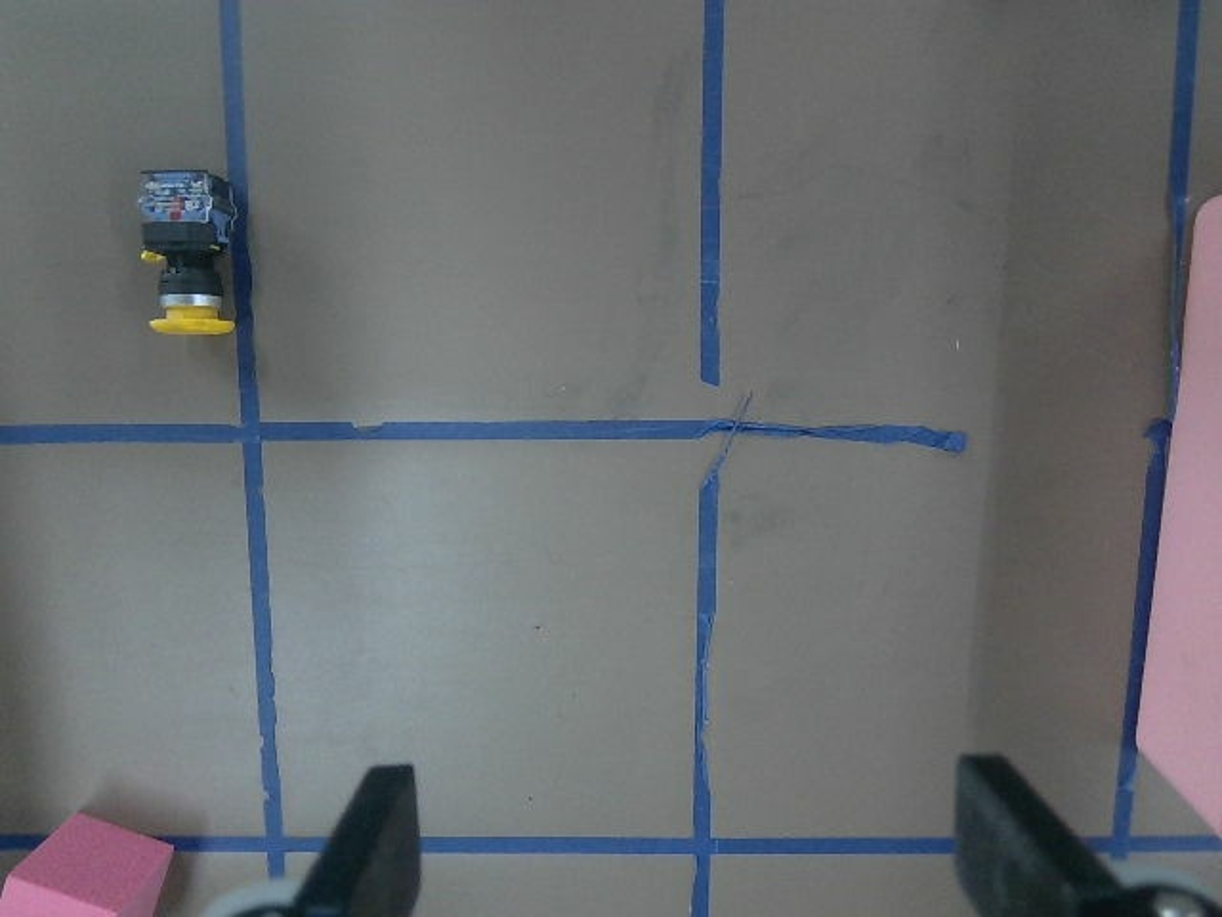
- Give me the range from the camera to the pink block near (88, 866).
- 18.3 inches
